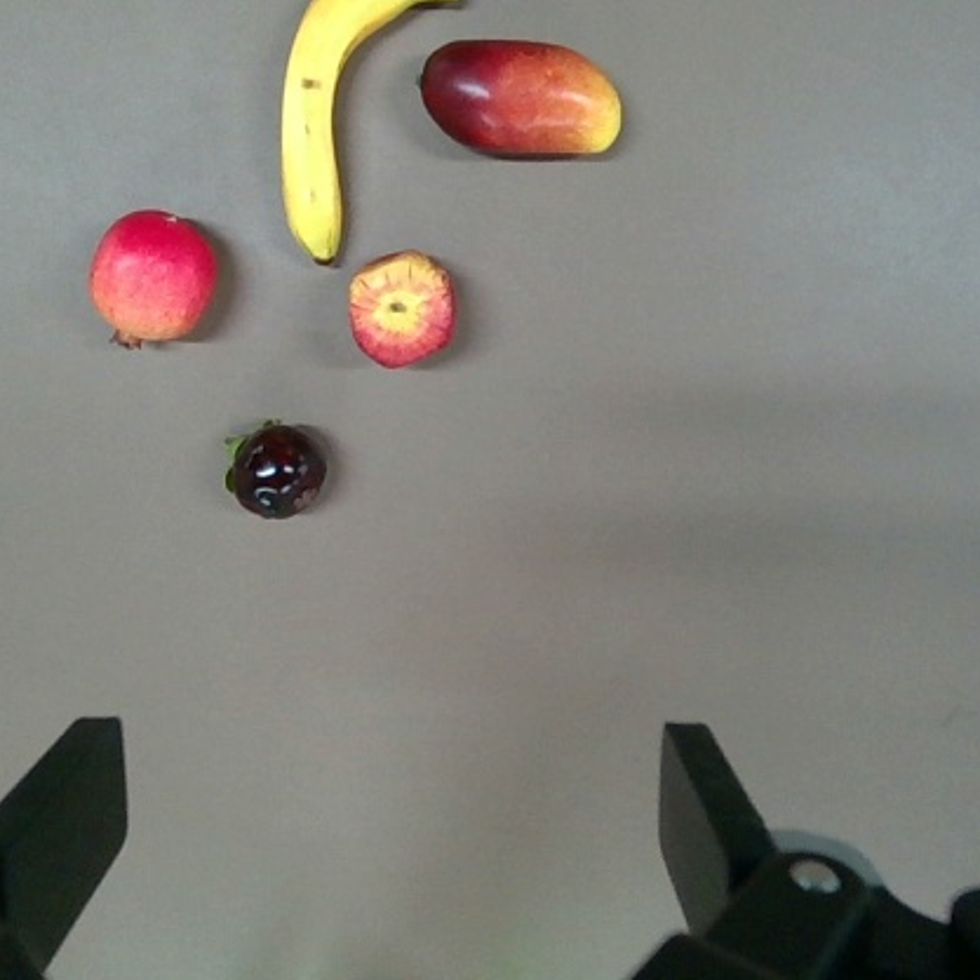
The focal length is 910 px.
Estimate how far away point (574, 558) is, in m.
0.627
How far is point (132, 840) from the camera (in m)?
0.671
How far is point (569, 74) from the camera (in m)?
0.532
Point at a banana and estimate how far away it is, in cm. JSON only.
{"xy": [320, 99], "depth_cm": 54.8}
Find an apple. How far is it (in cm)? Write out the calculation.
Location: (398, 309)
Edge pixels: (401, 252), (401, 367)
Span in pixels = 367 - 252 = 115 px
Physical span ≈ 6.8 cm
Depth = focal length · physical span / span in pixels = 910 · 6.8 / 115 = 53.8 cm
